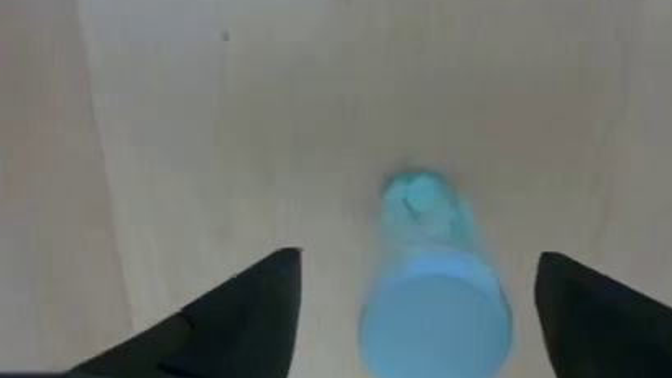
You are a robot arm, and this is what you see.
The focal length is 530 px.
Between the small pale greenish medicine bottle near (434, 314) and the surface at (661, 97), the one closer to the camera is the small pale greenish medicine bottle near (434, 314).
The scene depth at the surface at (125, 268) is 0.161 m.
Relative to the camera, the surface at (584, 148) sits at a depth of 0.137 m.
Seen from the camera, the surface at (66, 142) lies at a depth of 0.149 m.
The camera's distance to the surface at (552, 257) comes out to 0.099 m.
